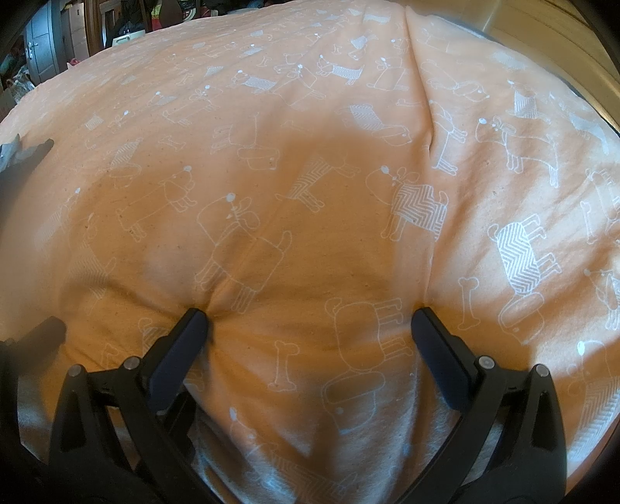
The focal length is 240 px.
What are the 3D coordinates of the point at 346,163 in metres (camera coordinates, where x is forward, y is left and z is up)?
(0.138, -0.024, 0.053)

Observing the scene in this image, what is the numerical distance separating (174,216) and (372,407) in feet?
0.496

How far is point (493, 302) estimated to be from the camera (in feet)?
0.339

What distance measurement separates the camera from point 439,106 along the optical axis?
0.152m

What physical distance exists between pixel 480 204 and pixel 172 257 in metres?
0.185

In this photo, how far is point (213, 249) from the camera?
0.123m

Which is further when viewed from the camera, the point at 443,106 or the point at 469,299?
the point at 443,106

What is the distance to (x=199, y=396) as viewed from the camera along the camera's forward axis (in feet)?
0.307

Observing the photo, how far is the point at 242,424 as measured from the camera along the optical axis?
0.294ft

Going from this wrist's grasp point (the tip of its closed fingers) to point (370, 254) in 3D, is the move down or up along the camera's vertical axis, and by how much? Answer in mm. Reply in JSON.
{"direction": "up", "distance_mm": 35}

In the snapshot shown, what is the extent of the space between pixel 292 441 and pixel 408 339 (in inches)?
3.01

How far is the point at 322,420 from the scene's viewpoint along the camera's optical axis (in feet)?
0.307

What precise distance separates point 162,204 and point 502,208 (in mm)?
219

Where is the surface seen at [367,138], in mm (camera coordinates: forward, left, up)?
(145, -40, 75)

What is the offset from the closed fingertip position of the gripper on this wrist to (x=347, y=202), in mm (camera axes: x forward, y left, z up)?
(0, -21, 64)

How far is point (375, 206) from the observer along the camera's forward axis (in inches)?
5.00

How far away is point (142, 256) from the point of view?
0.118 m

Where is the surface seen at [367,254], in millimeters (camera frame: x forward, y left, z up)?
(117, -30, -2)

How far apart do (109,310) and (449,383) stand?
180 mm

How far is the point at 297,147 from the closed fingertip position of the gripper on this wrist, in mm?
106

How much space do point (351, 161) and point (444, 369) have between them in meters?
0.123

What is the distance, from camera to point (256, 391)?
0.322 ft

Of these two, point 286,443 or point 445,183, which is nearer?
point 286,443

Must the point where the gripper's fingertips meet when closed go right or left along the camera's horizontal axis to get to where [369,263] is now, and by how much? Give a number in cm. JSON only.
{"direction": "right", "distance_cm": 3.0}
